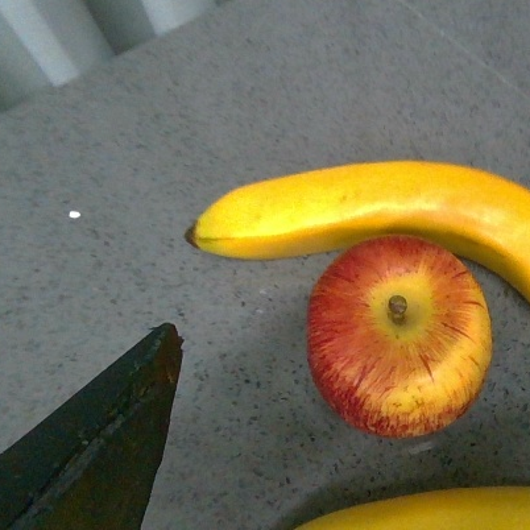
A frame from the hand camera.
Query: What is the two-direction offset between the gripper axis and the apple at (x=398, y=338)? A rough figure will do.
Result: Move 1 cm right and 5 cm down.
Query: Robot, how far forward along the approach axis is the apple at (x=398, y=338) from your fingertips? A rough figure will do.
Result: 5 cm more.
